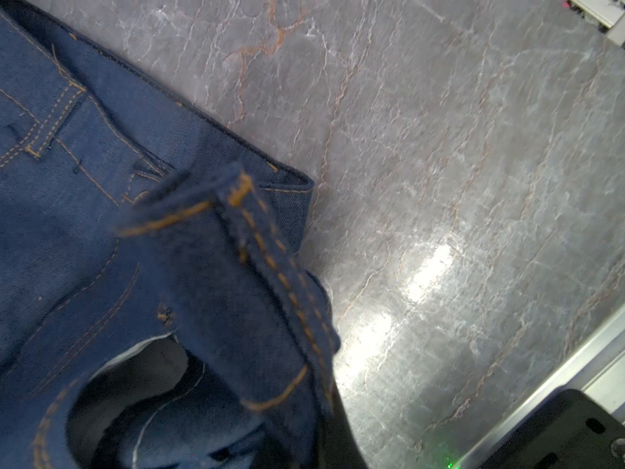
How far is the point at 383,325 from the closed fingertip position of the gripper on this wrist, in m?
0.093

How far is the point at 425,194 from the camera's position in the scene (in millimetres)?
160

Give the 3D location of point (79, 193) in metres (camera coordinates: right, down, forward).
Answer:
(-0.157, -0.026, 0.170)

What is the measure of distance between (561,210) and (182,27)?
25.2 centimetres

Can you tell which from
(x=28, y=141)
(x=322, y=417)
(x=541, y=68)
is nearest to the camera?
(x=322, y=417)

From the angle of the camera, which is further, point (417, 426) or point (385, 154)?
point (417, 426)

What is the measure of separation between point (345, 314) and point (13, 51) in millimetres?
271

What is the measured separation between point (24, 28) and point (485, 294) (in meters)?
0.338

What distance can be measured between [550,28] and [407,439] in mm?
245

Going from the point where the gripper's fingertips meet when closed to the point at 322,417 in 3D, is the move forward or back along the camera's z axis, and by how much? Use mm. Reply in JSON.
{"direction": "back", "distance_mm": 28}

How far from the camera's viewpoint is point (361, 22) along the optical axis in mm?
151

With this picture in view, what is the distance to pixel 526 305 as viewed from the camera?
0.162m

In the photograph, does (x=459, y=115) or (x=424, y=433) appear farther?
(x=424, y=433)

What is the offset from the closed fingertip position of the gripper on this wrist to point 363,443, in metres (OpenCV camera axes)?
(0.039, 0.088, 0.091)

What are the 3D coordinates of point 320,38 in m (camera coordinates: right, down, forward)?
(0.004, -0.110, 0.155)

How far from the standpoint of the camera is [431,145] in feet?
0.512

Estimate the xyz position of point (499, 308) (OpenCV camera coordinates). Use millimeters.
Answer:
(113, 42, 164)

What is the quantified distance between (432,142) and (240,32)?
5.29 inches

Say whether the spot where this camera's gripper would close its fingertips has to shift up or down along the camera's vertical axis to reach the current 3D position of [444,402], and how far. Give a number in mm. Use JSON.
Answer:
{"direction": "down", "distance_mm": 54}

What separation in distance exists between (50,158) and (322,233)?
188 mm

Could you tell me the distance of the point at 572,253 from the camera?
0.156 m

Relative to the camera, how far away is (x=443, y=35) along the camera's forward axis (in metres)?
0.148

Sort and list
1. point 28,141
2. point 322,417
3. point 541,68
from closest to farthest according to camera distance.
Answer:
point 322,417 → point 541,68 → point 28,141

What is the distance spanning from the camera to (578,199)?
0.151 m

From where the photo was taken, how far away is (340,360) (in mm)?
181

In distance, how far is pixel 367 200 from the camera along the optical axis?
6.48 inches

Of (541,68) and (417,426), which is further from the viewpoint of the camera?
(417,426)
